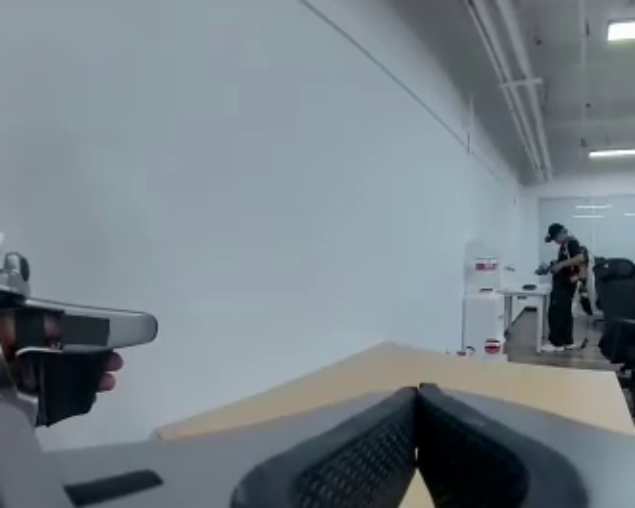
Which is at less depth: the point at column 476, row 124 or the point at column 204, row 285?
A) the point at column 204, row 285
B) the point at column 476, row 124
A) the point at column 204, row 285
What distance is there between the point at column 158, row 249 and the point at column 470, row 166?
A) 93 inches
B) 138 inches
A) 93 inches
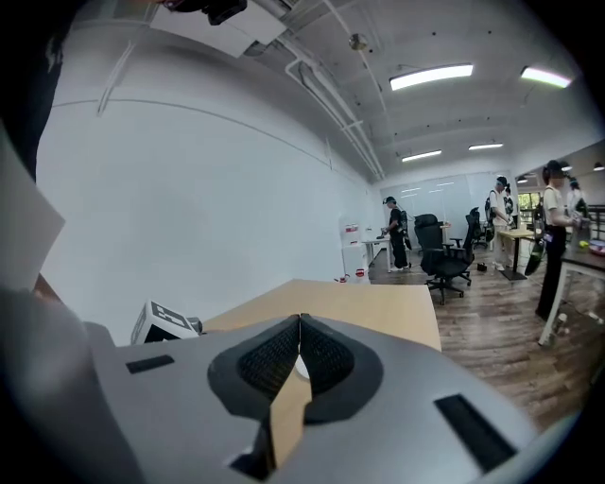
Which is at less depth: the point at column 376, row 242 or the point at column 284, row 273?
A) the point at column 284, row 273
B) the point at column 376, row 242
A) the point at column 284, row 273
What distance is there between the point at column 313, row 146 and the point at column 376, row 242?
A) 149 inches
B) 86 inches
B) 86 inches
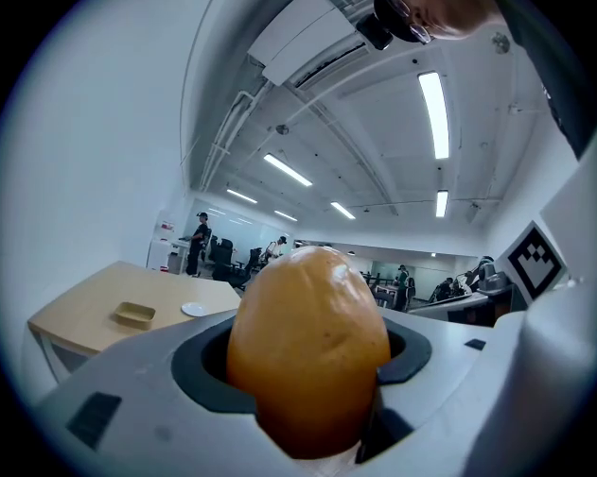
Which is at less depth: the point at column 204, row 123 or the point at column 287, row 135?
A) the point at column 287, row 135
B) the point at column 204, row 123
B) the point at column 204, row 123
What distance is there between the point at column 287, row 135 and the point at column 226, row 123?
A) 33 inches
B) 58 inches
B) 58 inches
